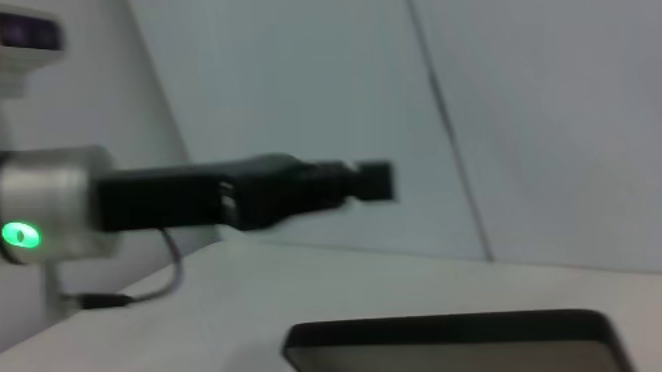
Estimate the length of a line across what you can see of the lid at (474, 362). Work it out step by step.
Real size ≈ 16.6 cm
Opposite edges: (284, 355), (631, 368)
Size in pixels = sqrt((631 - 284)^2 + (368 - 355)^2) = 347 px
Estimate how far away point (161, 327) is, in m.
0.72
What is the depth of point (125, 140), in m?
0.88
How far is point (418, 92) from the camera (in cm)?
61.4
